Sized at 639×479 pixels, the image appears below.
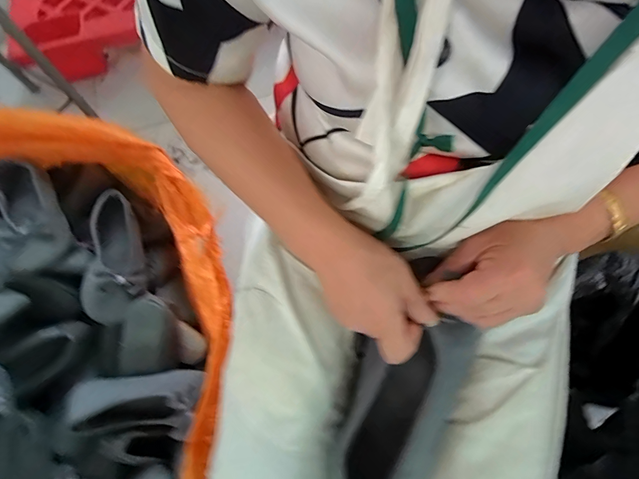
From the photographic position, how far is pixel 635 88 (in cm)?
15.6

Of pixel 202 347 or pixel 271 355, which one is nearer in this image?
pixel 271 355

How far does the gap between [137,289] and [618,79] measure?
2.059 ft

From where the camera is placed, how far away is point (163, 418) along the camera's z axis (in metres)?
0.520

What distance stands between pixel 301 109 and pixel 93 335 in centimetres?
56.1

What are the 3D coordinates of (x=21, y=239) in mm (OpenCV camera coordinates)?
(-488, 1, 563)

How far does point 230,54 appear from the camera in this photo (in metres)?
0.257

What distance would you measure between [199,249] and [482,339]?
0.413m

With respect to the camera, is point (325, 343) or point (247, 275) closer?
point (325, 343)

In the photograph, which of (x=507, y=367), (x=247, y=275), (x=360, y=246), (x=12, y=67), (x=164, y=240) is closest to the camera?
(x=360, y=246)

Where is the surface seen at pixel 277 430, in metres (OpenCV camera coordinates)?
(-0.037, 0.167, 0.301)

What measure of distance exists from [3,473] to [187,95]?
1.857 feet

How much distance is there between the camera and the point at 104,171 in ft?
2.459

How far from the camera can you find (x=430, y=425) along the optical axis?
0.298 meters

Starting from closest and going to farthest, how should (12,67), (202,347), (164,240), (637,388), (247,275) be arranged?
(247,275)
(637,388)
(202,347)
(164,240)
(12,67)

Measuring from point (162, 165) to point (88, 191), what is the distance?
0.264m

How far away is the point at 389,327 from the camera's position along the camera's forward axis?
0.287 metres

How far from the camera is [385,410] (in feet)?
1.035

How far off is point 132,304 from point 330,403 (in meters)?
0.393

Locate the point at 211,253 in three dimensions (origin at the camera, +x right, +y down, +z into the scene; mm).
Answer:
(-170, 22, 538)

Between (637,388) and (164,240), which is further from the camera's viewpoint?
(164,240)

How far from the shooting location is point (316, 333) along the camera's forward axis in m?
0.332

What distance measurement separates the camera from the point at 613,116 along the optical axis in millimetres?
168
